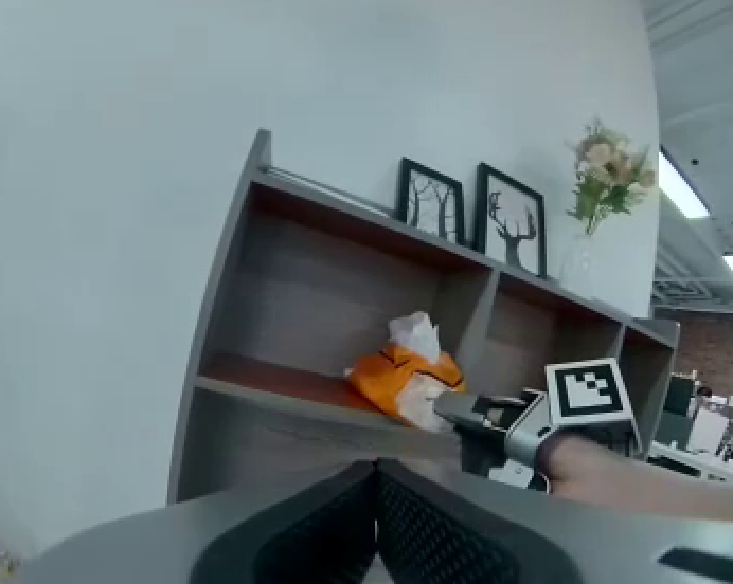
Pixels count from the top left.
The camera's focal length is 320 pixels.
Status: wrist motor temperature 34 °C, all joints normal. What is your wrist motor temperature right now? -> My wrist motor temperature is 34 °C.
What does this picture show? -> It shows a grey shelf unit against a pale wall, with a second gripper touching an orange and white package on one of the shelves.
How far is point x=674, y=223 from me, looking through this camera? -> About 232.0 cm.
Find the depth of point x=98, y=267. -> About 38.7 cm.
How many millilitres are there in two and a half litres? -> There are 2,500 millilitres in two and a half litres.
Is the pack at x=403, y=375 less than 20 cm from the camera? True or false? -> False.
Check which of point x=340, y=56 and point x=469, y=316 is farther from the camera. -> Point x=340, y=56.
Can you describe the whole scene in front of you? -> A grey shelving unit stands against a pale wall, with two black-framed pictures and a vase of flowers on top. An arm with a gripper and a black-and-white square marker reaches in from the right towards an orange and white package on a shelf. My own dark gripper fingers are at the bottom of the view, and part of a larger room with ceiling lights is visible on the right.
